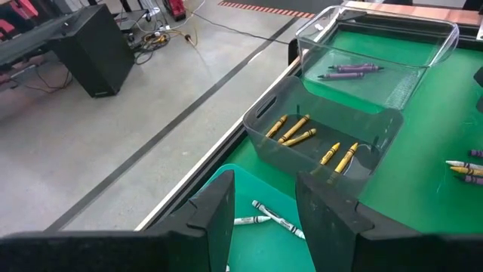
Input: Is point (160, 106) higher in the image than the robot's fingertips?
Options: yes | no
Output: yes
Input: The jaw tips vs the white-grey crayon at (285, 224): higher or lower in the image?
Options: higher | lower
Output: higher
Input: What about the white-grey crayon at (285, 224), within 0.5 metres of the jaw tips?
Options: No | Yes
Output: Yes
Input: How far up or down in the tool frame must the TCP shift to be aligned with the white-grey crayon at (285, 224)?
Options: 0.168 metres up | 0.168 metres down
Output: 0.168 metres down
